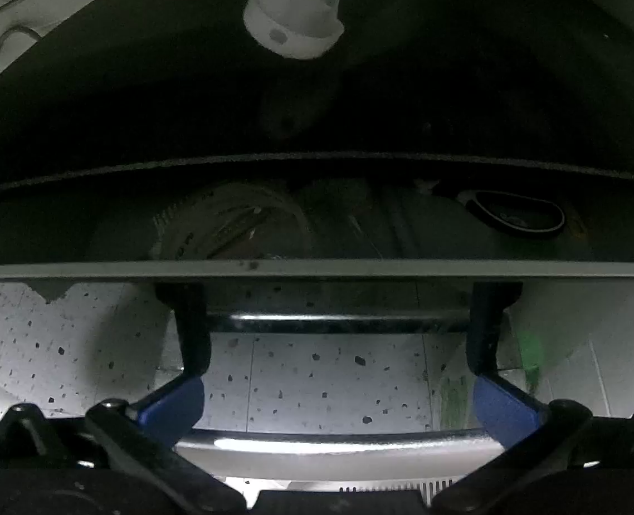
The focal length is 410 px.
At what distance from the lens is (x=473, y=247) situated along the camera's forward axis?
0.942ft

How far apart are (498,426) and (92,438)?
0.11m

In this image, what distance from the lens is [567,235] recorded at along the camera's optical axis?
28.7cm

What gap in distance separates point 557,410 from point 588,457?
0.01m

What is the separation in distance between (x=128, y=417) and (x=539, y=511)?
8.6cm

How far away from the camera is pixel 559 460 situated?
0.212 feet

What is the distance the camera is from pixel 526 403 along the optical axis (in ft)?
0.30

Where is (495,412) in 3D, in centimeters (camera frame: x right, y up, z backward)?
(5.1, -4.4, -10.6)

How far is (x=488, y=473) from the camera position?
0.06 m

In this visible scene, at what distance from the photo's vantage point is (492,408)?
108 millimetres

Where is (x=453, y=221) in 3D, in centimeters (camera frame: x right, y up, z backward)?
(10.1, 2.7, -30.0)

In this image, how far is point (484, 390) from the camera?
0.372 feet

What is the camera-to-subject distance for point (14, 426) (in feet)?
0.23

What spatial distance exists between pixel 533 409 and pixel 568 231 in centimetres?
25.5

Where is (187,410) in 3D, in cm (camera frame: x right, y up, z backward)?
(-3.7, -4.3, -11.0)

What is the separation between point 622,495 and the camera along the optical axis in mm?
44
